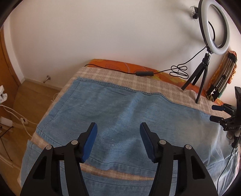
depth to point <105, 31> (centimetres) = 31.0
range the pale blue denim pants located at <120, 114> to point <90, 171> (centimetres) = 13.7
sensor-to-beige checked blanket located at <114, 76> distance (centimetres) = 32.2
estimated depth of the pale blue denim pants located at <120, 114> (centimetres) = 19.9
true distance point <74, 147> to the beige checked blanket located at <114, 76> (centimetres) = 28.6
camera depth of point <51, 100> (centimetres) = 65.3
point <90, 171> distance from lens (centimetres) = 13.4
